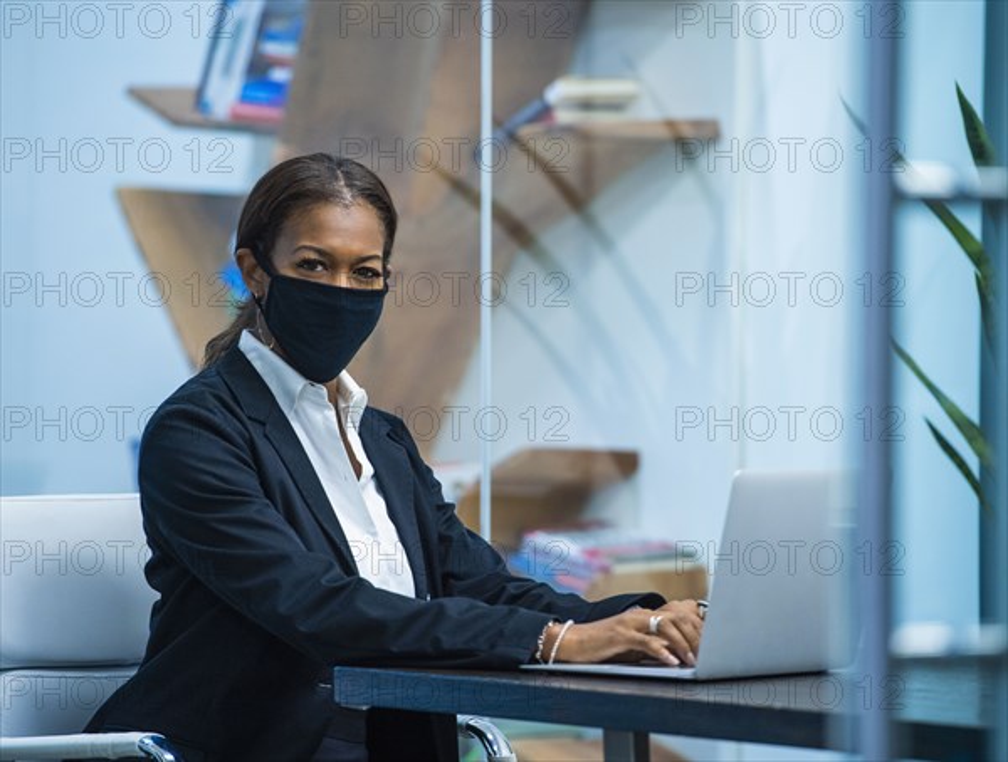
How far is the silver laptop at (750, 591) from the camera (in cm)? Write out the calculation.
Endpoints: (528, 668), (835, 666)
True size: about 31.5 cm
Apparent size = sqrt((835 - 528)^2 + (668 - 666)^2) = 307 px
Focal length: about 3150 px
Distance from the camera = focal length * true size / apparent size = 3150 * 31.5 / 307 = 323.2 cm
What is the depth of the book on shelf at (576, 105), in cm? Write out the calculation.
Endpoints: (498, 128), (638, 96)
True size: about 34.3 cm
Apparent size = sqrt((638 - 498)^2 + (128 - 96)^2) = 144 px
Distance from the camera = focal length * true size / apparent size = 3150 * 34.3 / 144 = 750.3 cm
